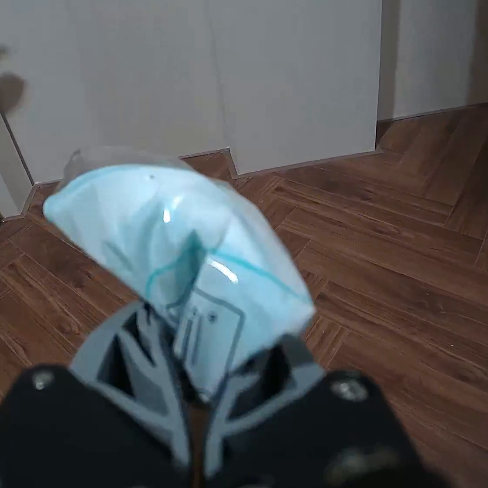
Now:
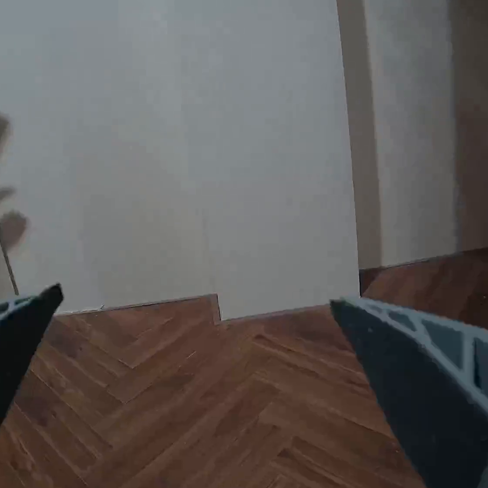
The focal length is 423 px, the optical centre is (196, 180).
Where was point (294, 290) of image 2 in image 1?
[312, 142]
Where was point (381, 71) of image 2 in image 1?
out of view
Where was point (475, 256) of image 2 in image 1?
[484, 110]
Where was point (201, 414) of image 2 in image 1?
hidden
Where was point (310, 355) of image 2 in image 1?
[332, 205]
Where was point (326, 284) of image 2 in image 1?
[344, 137]
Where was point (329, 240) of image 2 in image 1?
[351, 91]
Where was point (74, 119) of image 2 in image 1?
out of view
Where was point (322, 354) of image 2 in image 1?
[344, 203]
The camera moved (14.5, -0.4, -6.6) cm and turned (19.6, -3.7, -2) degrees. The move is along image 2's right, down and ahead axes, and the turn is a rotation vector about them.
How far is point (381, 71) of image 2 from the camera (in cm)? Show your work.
Same point in image 1: out of view, so can't triangulate
Depth by eye ~ 145.0 cm
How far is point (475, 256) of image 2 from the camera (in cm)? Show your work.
Same point in image 1: (484, 110)
Lens distortion: too large to triangulate
Depth by eye ~ 153.9 cm
